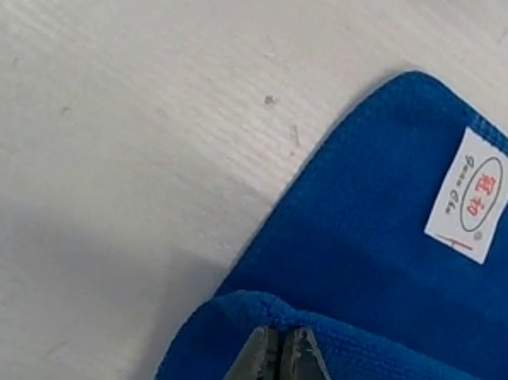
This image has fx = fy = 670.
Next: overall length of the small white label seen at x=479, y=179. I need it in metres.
0.035 m
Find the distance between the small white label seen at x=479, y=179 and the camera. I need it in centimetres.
21.5 cm
